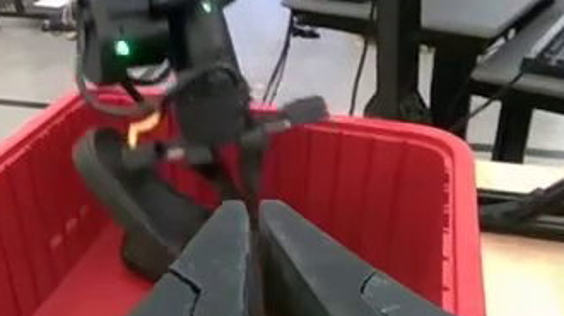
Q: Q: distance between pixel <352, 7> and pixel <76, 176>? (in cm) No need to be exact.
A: 79 centimeters
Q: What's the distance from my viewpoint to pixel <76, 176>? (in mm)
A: 622 millimeters
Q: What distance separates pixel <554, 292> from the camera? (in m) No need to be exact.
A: 0.70 meters
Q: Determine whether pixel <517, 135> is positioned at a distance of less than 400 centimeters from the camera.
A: yes
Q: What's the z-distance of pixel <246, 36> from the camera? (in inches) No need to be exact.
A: 163 inches
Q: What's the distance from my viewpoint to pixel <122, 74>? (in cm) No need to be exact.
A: 42 centimeters
